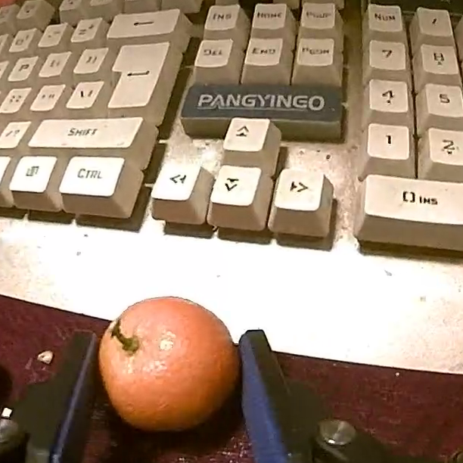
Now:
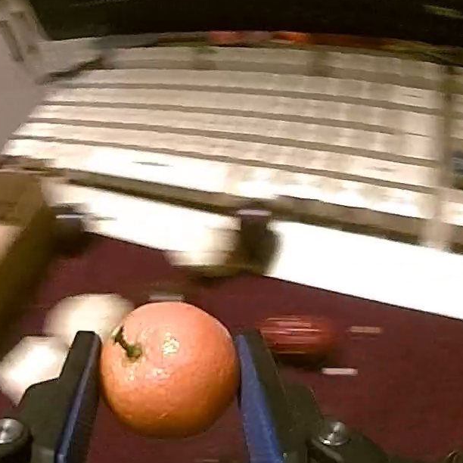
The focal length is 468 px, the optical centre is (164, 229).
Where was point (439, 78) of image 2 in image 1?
out of view
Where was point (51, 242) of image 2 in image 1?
out of view
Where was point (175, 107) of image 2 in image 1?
out of view
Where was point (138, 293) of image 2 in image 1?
out of view
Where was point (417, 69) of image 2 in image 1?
out of view
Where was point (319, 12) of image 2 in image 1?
out of view
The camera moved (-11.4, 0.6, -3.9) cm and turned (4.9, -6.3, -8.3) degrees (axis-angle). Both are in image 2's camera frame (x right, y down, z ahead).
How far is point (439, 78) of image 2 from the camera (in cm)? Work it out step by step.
Match in image 1: out of view, so can't triangulate
Depth ≈ 22.6 cm
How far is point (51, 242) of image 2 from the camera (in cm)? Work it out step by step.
Match in image 1: out of view, so can't triangulate
Depth ≈ 26.8 cm
